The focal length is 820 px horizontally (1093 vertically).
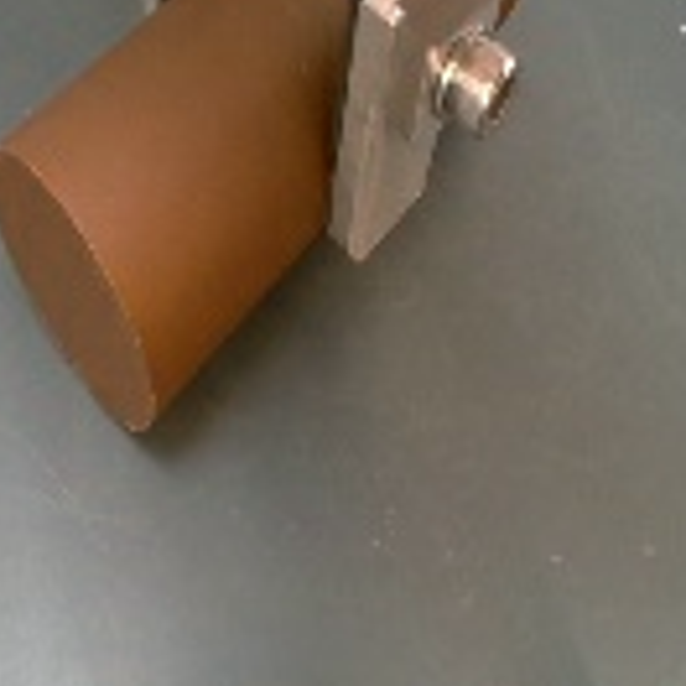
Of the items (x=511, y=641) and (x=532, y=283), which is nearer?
(x=511, y=641)

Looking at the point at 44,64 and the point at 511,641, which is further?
the point at 44,64

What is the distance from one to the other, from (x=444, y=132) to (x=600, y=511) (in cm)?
6.6

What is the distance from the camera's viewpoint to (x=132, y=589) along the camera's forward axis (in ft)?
0.417

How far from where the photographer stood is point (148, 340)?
0.115 m

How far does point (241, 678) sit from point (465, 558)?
0.040m

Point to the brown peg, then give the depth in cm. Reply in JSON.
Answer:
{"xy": [200, 122], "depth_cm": 12.0}

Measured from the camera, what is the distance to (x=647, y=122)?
18.6 cm

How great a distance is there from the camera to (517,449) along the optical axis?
14.9 centimetres

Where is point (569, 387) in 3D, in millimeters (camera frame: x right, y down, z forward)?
(40, 6, 156)

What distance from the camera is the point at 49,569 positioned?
126mm

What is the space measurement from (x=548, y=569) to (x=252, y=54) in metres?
0.079

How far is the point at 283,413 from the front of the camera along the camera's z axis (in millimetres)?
144

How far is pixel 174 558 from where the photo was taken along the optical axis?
13.0 cm

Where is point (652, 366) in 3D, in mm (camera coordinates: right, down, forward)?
(56, 3, 161)

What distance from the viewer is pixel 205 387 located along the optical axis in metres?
0.143

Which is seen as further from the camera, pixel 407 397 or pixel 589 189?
pixel 589 189
